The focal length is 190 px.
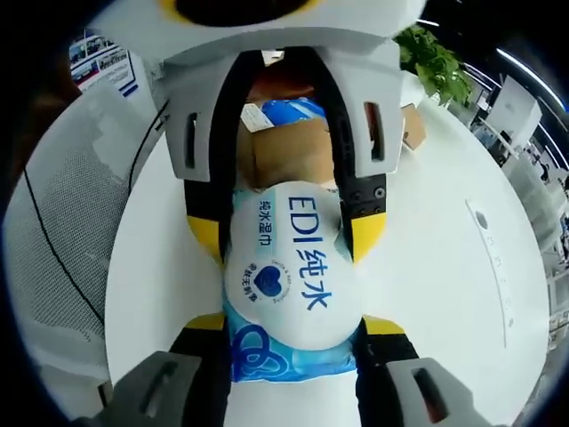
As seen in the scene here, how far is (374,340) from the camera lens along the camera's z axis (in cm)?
7.1

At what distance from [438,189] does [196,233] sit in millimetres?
337

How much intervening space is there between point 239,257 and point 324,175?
0.483ft

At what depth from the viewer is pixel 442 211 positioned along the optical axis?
0.712 feet

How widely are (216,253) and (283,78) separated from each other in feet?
0.353

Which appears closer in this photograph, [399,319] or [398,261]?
[399,319]

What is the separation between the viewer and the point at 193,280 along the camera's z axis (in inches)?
6.03

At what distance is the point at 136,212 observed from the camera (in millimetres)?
185

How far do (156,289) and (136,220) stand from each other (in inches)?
4.15

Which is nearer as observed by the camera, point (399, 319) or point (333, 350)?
point (333, 350)

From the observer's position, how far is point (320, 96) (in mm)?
65

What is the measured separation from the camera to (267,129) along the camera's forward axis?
12.5 cm

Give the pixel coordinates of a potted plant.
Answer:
[440, 58]

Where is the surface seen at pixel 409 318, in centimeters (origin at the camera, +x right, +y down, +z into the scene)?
(11.4, 8.8, 14.5)

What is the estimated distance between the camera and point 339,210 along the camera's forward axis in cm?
12.2

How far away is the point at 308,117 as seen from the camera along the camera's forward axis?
18.8cm

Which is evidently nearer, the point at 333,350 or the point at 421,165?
the point at 333,350

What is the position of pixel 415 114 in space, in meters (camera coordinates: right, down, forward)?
(0.153, -0.145, 0.165)

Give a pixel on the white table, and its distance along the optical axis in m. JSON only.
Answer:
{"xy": [436, 267], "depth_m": 0.173}
